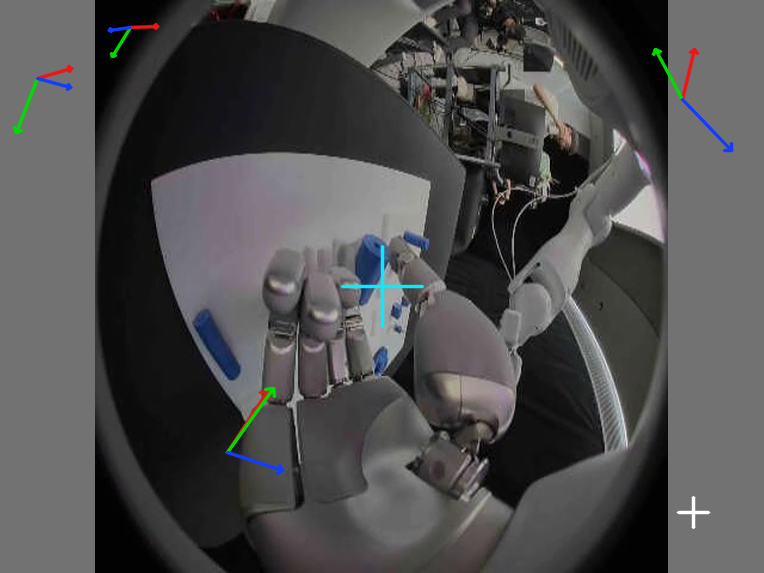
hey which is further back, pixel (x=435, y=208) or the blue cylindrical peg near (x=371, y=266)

Pixel (x=435, y=208).

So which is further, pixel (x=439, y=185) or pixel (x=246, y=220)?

Pixel (x=439, y=185).

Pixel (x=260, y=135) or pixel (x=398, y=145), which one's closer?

Pixel (x=260, y=135).

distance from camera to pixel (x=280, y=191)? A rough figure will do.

About 10 cm.

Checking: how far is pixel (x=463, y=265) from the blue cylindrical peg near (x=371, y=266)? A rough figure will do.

About 247 cm.

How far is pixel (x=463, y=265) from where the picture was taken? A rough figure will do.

About 224 cm.

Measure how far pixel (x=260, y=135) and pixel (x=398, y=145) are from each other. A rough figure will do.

About 18 cm.

